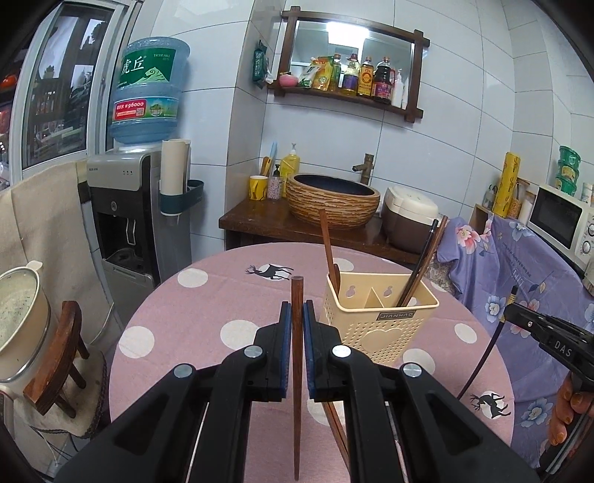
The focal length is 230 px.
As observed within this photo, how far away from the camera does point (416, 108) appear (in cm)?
85.7

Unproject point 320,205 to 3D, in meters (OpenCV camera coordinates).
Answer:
(0.079, -0.151, 0.764)

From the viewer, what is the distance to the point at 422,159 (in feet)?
3.31

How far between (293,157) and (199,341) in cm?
94.6

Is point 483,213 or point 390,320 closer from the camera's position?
point 390,320

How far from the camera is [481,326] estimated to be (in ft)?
1.38

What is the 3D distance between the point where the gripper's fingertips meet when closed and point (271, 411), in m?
0.21

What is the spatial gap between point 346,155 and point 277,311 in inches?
36.34

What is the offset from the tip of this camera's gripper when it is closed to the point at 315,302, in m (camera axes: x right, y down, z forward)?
(0.037, 0.075, 0.330)

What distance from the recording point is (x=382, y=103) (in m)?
0.83

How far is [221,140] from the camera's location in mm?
724

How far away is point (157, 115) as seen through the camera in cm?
53.1

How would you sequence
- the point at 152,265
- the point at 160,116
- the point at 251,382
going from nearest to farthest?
the point at 251,382
the point at 160,116
the point at 152,265

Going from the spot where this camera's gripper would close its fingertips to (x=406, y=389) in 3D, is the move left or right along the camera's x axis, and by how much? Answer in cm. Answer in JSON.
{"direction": "right", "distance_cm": 3.3}

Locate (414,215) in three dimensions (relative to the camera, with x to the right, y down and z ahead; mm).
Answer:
(383, -112, 670)

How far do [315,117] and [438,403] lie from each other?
3.889 ft

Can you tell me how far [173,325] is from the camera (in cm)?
34.2

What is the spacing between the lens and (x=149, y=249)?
640 mm

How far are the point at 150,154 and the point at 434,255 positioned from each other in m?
1.04

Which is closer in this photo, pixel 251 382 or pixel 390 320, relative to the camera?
pixel 251 382

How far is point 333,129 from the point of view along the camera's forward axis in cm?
101.6

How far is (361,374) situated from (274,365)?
0.097 feet

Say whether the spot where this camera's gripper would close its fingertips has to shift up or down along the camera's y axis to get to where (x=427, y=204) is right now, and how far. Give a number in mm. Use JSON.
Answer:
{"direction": "up", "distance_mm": 185}

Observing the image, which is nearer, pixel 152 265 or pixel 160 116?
pixel 160 116

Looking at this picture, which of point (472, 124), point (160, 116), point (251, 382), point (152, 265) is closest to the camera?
point (251, 382)

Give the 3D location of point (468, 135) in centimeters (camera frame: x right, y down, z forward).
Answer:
(95.6, -63.7, 88.3)

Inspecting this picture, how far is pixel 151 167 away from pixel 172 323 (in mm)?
480
